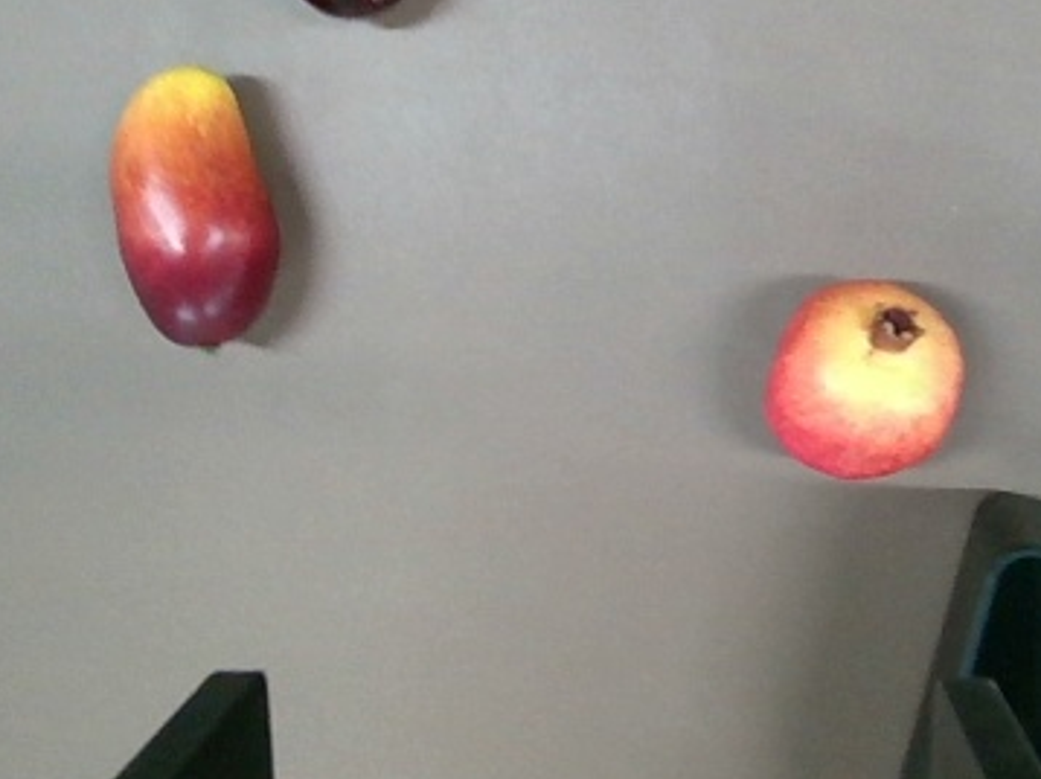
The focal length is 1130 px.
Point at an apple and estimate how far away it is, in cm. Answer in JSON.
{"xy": [867, 376], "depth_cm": 41.5}
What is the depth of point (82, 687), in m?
0.571
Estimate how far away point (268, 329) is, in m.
0.530
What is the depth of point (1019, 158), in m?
0.468
